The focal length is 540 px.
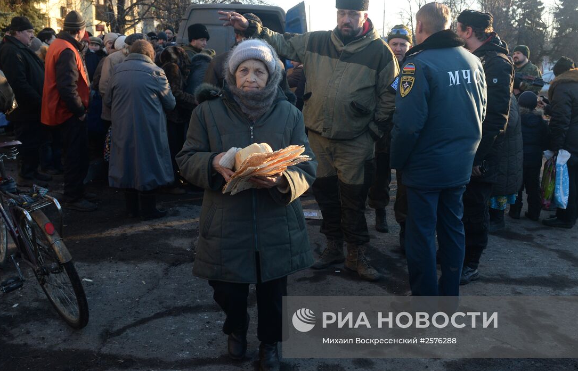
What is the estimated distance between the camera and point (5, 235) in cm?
471

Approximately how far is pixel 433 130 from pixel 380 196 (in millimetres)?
2484

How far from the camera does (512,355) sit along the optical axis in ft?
11.4

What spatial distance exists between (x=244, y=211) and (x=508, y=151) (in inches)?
135

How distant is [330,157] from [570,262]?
2.57 metres

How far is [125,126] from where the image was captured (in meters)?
5.86

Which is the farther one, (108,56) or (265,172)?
(108,56)

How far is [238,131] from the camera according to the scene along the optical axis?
297cm

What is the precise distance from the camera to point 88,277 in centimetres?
460

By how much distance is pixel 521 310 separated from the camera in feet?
13.6

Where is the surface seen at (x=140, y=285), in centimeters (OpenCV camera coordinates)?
(-123, 82, 448)

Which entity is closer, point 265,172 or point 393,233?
point 265,172

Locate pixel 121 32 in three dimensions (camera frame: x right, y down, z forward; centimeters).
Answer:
(-597, -544, 1915)

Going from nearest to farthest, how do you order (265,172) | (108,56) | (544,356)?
(265,172), (544,356), (108,56)

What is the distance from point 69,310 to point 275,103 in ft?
6.69

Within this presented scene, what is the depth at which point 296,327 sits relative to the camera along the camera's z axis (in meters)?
3.79

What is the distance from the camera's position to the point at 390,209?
6.86m

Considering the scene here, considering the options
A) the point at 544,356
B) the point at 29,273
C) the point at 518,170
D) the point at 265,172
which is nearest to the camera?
the point at 265,172

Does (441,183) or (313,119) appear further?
(313,119)

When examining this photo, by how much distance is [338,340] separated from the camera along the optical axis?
364 cm

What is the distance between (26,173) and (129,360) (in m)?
5.03

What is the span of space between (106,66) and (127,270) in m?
3.36

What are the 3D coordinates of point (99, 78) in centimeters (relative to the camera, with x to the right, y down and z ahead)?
(-261, -148, 745)
